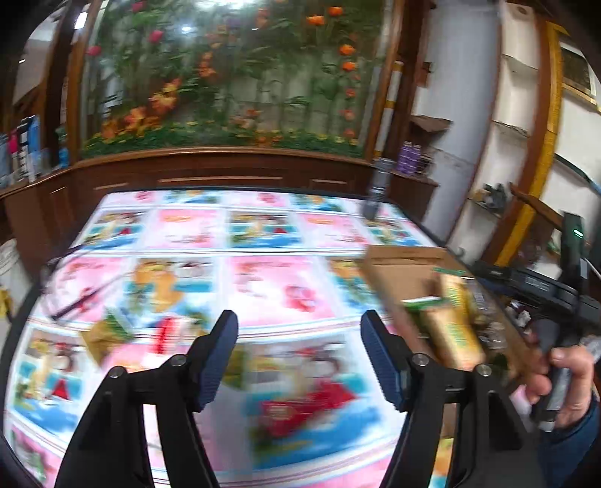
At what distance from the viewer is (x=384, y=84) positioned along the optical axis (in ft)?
3.589

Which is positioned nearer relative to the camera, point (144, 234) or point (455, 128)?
point (144, 234)

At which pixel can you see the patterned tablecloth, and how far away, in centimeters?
(233, 277), 29.9 centimeters

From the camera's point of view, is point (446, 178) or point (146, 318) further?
point (446, 178)

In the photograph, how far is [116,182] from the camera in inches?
34.99

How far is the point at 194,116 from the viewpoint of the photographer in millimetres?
962

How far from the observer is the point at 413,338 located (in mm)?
225

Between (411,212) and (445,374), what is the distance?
172.4 cm

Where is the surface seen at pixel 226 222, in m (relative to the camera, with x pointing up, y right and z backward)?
(0.058, -0.137, -0.416)

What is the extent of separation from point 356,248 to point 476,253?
4.265 ft

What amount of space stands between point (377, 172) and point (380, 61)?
1.232 meters

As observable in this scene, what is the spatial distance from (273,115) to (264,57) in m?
0.354

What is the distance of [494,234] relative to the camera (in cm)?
70.7

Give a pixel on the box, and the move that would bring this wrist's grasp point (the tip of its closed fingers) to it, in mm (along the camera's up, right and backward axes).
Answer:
(406,262), offset (16, 197, -265)

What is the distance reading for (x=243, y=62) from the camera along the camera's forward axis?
861mm

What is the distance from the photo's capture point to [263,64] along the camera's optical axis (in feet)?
2.980

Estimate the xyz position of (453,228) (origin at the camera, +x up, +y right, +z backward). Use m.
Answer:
(0.149, 0.950, -1.195)

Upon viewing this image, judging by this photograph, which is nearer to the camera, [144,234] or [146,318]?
[146,318]

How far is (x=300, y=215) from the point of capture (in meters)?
0.491

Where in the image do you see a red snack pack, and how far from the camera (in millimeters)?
(304, 407), 175 millimeters
